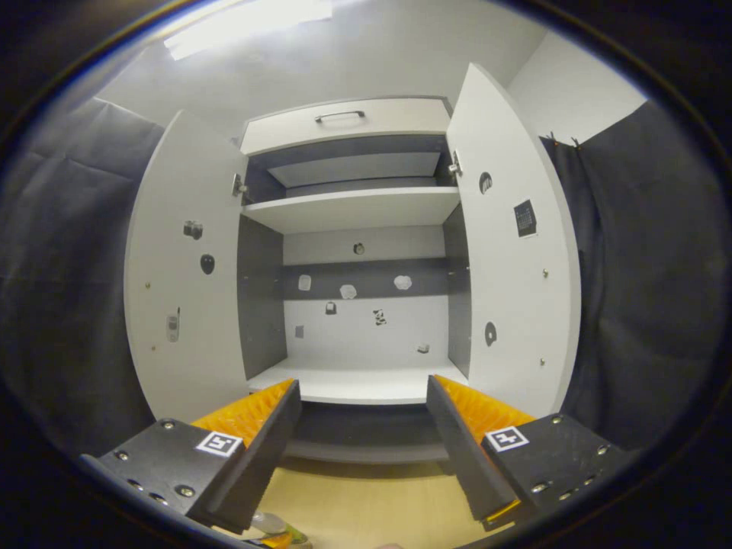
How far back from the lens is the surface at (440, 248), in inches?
26.9in

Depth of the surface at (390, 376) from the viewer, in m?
0.564m

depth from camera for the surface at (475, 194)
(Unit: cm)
36.5cm

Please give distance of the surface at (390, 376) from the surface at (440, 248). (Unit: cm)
42.4cm

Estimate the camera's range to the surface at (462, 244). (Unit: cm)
50.0cm

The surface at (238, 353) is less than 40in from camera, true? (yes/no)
yes

